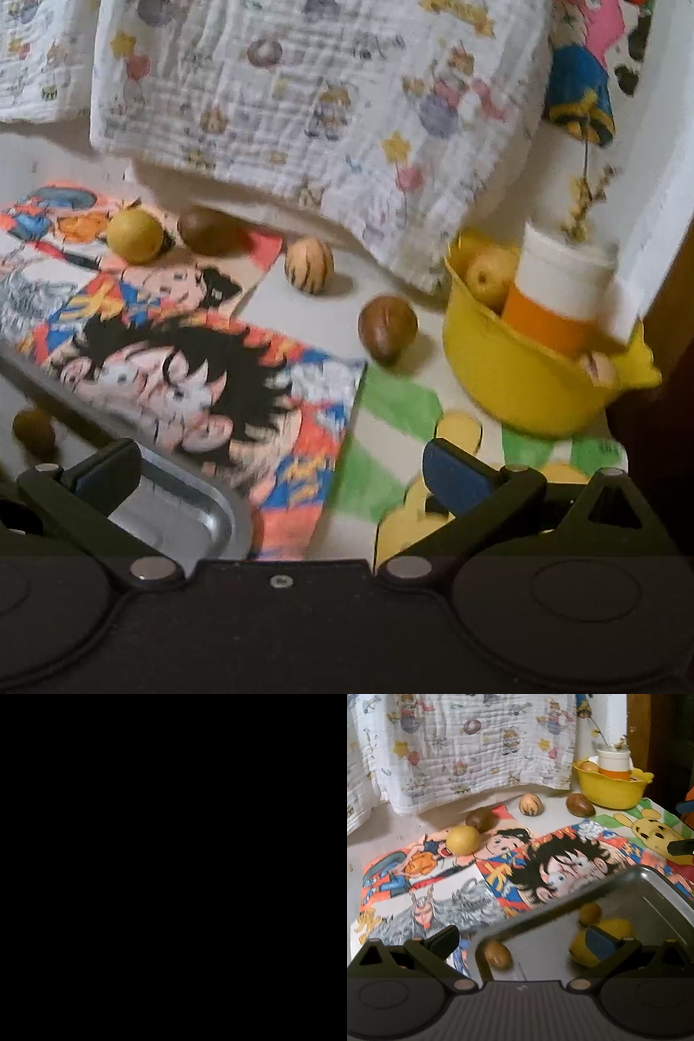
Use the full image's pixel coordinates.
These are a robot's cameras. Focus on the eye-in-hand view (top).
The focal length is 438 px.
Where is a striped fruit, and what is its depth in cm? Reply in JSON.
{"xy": [307, 265], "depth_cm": 42.1}
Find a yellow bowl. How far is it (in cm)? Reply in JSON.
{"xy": [523, 379], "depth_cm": 28.1}
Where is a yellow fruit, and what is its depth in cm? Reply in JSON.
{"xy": [135, 236], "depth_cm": 41.0}
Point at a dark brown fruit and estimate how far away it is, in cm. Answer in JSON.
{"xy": [210, 230], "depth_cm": 45.4}
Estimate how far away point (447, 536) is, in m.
0.06
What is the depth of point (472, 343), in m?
0.32
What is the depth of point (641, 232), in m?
0.34
